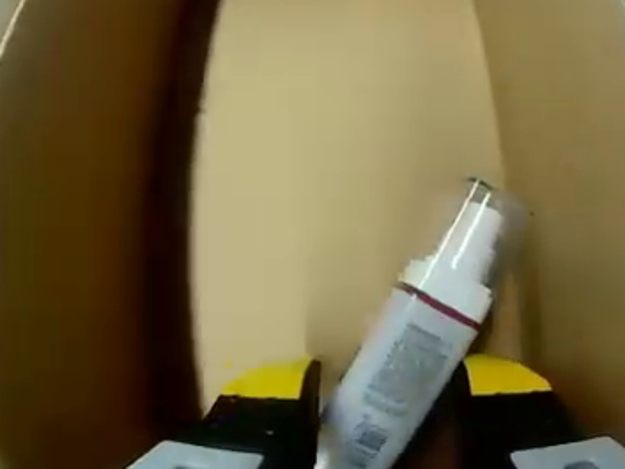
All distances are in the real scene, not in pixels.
As the crow flies, the spot at (462, 169) to the spot at (360, 18) is 8.1 cm.
As the crow flies, the spot at (528, 250) to the spot at (555, 223) is 2.1 cm.
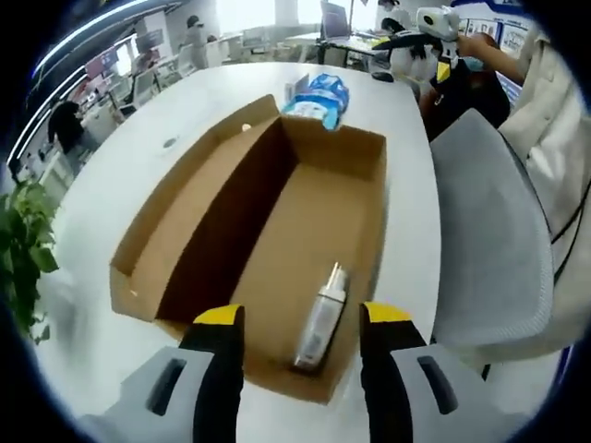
As the crow flies, the spot at (208, 89) to the spot at (375, 227) is 76.4 cm.
As the crow flies, the spot at (271, 226) to the spot at (188, 233) is 11.7 cm.
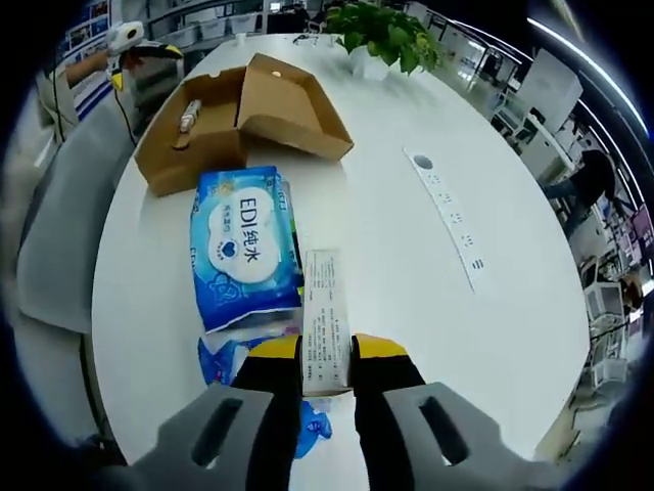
As the crow flies, the spot at (181, 171) to the spot at (453, 162) is 49.6 cm.
As the crow flies, the spot at (327, 92) to the spot at (465, 357) is 60.9 cm.
